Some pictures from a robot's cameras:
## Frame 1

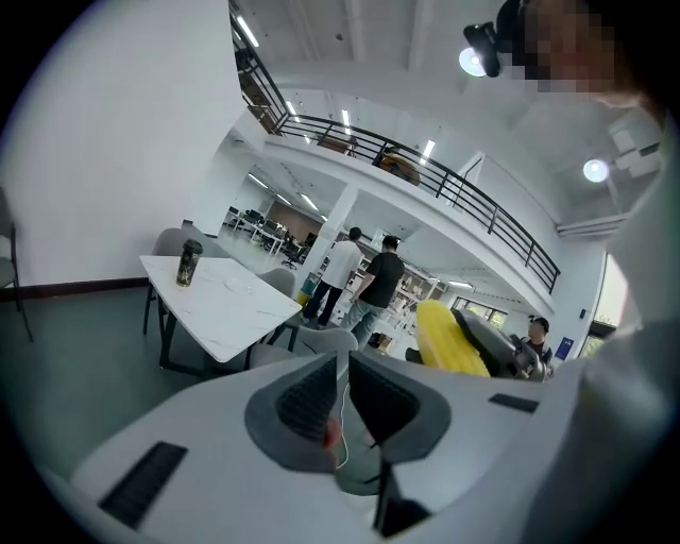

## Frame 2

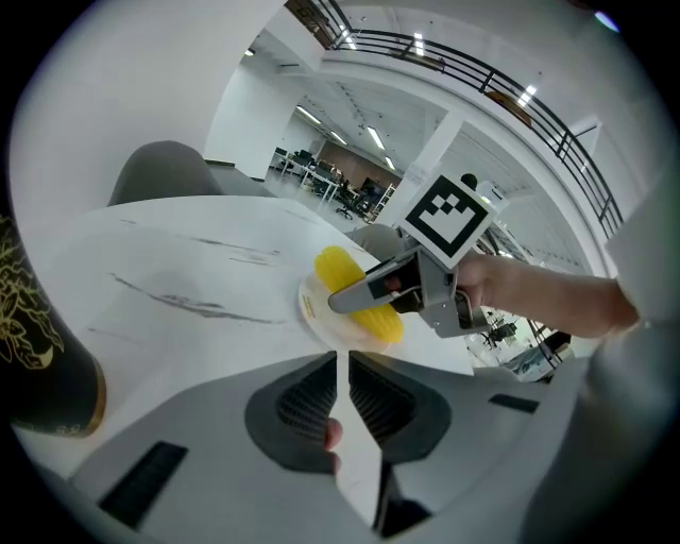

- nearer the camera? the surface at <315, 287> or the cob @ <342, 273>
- the cob @ <342, 273>
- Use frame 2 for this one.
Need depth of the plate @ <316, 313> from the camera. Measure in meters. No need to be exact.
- about 0.2 m
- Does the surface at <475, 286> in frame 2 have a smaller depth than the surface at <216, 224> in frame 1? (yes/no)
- yes
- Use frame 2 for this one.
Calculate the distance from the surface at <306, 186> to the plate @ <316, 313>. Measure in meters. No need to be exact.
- about 5.7 m
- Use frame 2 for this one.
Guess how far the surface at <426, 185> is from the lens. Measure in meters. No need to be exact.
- about 0.1 m
